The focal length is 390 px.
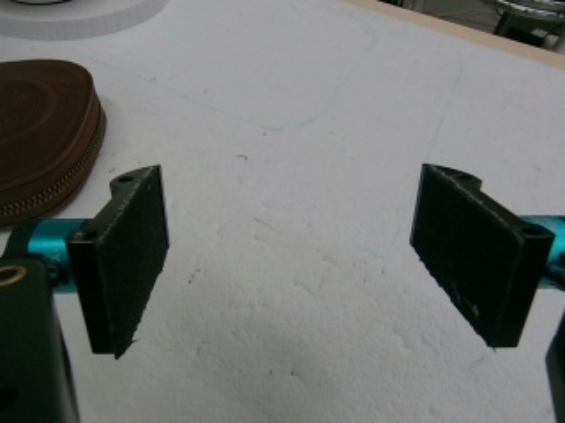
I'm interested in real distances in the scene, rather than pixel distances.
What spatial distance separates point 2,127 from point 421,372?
0.712ft

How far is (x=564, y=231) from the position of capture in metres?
0.085

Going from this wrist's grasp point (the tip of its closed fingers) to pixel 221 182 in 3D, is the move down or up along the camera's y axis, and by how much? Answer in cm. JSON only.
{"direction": "up", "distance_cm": 2.2}

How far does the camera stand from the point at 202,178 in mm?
202

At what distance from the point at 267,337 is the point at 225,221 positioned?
0.199 feet

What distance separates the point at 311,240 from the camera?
184 millimetres

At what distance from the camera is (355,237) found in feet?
0.616

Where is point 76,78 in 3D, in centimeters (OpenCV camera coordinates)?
(-11.6, -7.5, 20.8)

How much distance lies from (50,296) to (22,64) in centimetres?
21.4

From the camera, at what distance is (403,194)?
0.685ft

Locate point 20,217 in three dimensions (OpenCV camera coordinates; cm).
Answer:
(-12.1, 0.3, 16.8)

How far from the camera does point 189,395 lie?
0.445 feet

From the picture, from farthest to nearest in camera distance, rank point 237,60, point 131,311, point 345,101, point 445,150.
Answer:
point 237,60 > point 345,101 > point 445,150 > point 131,311

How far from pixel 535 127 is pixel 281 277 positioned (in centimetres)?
20.4

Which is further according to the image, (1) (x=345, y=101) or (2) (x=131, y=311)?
(1) (x=345, y=101)

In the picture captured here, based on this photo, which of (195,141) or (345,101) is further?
(345,101)

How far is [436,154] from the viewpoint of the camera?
0.761ft

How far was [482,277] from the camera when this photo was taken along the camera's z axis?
0.088 meters

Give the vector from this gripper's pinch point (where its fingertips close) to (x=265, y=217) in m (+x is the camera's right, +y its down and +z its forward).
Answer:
(-0.010, -0.003, 0.077)

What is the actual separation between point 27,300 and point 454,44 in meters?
0.351

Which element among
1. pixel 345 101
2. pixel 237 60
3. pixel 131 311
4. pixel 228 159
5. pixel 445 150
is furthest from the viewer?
pixel 237 60

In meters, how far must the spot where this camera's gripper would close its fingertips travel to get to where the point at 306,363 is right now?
0.063

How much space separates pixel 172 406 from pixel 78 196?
0.113m

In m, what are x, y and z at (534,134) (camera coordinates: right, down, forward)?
(0.160, -0.049, 0.253)

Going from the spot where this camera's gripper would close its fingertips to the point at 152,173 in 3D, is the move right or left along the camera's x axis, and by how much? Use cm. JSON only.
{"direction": "left", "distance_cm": 3.7}

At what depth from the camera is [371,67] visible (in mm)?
287
